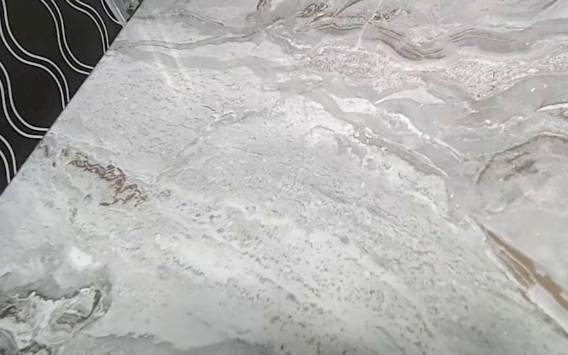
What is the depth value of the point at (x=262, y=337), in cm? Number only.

17.9

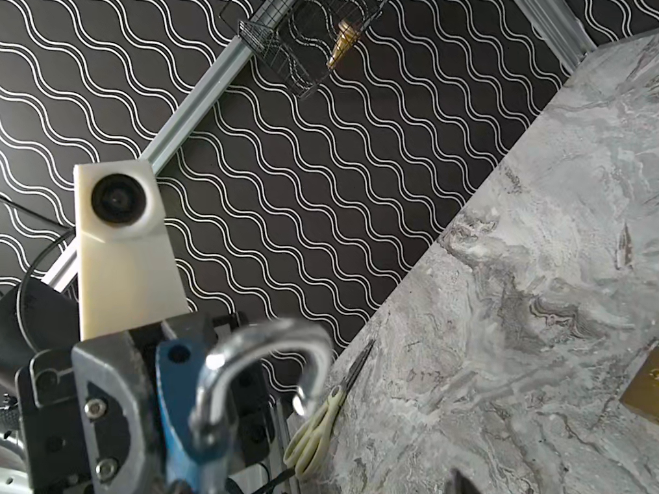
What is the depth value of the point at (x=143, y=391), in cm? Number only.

11.9

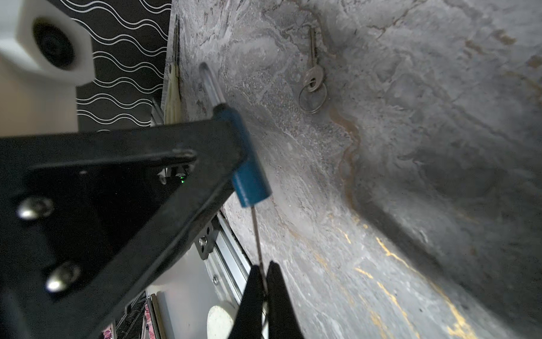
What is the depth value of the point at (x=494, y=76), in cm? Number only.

8.5

